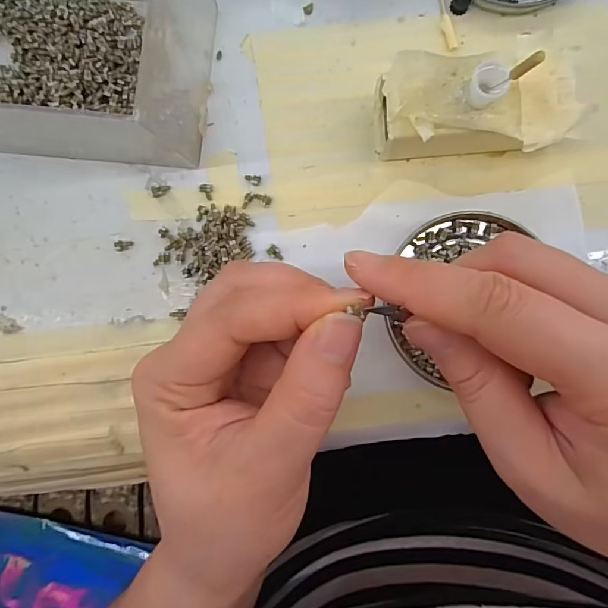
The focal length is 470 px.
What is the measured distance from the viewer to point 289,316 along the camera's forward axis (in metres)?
0.141

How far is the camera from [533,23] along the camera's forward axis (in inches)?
8.18

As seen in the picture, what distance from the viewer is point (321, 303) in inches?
5.53

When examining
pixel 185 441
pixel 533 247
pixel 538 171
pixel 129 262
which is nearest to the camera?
pixel 533 247

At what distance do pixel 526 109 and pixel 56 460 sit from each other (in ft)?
0.849

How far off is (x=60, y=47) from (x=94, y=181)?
0.219ft

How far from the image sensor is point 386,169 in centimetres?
21.6

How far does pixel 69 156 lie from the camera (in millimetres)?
229

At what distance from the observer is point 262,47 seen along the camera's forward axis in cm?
21.9

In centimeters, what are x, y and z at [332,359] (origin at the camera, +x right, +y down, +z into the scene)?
(0.9, 1.5, 14.0)

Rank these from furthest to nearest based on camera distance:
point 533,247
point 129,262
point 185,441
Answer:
point 129,262 > point 185,441 > point 533,247

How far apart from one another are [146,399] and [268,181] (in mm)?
114

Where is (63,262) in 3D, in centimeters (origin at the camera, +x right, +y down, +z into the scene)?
(-11.7, -2.3, 23.4)

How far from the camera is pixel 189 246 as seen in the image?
22.5cm

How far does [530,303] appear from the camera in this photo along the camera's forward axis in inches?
4.73

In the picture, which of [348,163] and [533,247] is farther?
[348,163]

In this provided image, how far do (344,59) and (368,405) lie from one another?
17.7cm

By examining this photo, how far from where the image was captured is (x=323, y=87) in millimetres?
219

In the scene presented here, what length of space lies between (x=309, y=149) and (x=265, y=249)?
5.3 centimetres

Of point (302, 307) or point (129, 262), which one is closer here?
point (302, 307)

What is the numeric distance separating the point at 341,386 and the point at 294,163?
12.4cm

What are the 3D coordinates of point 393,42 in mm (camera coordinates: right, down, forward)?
(44, -130, 214)

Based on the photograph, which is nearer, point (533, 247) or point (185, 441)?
point (533, 247)
